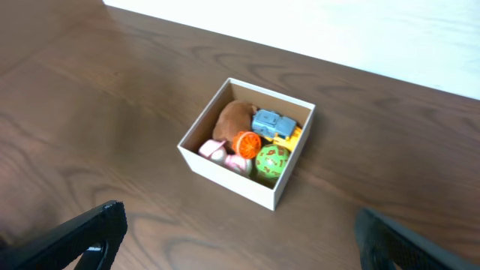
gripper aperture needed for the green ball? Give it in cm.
roughly 5.4 cm
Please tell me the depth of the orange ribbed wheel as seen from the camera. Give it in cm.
roughly 44.4 cm
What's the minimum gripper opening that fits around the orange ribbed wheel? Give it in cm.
roughly 5.3 cm
